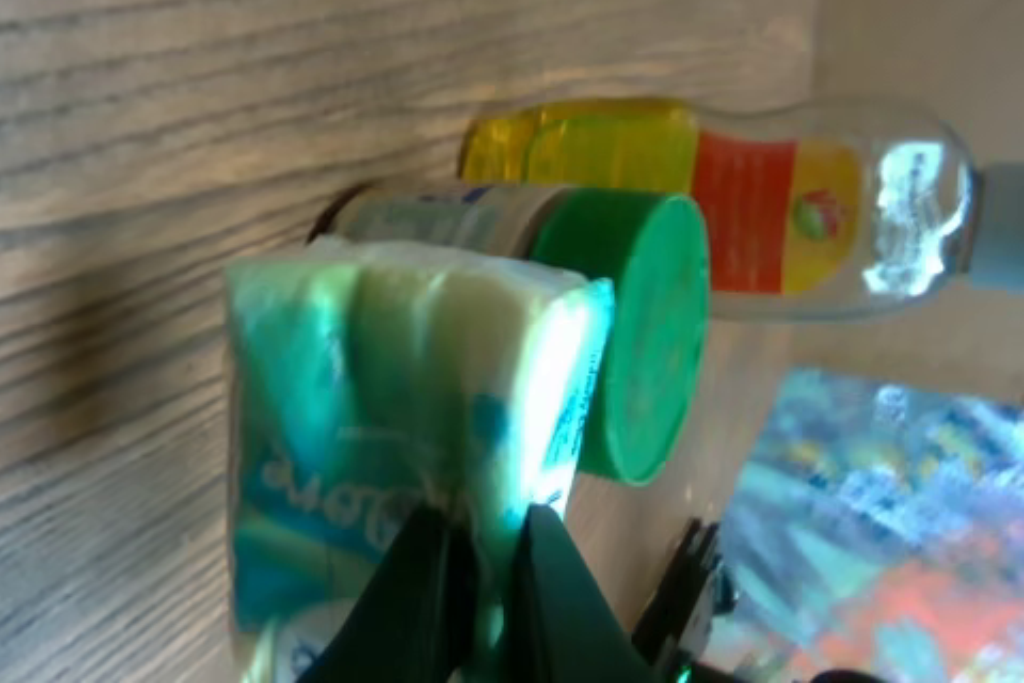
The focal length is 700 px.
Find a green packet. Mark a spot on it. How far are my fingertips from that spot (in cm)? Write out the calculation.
Where the fingertips would meet: at (455, 545), depth ~ 9.5 cm
Green packet: at (414, 351), depth ~ 9.0 cm
Forward = object depth - fingertip depth = 9.0 - 9.5 = -0.5 cm
Right of the fingertips ~ -0.5 cm
Down from the fingertips ~ -2.7 cm
Distance = sqrt(forward**2 + right**2 + down**2) = sqrt((-0.5)**2 + (-0.5)**2 + (-2.7)**2) = 2.8 cm
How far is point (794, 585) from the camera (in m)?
1.015
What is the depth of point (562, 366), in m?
0.091
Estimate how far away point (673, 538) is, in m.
0.515
